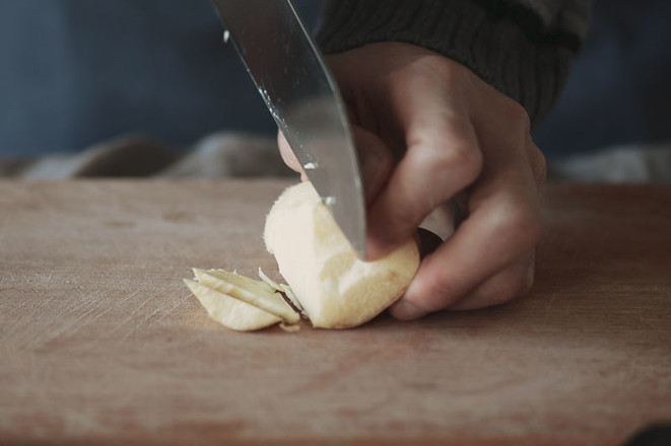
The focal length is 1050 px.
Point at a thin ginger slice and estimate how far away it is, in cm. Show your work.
Pixel: (231, 309)
Edges: (184, 282), (273, 324)
Apparent size = sqrt((273 - 184)^2 + (324 - 282)^2) = 98 px
Real size ≈ 3.4 cm
Distance from the camera = focal length * real size / apparent size = 1050 * 3.4 / 98 = 36.4 cm
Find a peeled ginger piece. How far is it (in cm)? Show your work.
Pixel: (331, 263)
Edges: (270, 212), (386, 307)
Apparent size = sqrt((386 - 270)^2 + (307 - 212)^2) = 150 px
Real size ≈ 5.1 cm
Distance from the camera = focal length * real size / apparent size = 1050 * 5.1 / 150 = 35.7 cm
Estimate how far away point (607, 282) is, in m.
0.417
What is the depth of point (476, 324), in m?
0.371
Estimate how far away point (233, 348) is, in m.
0.353
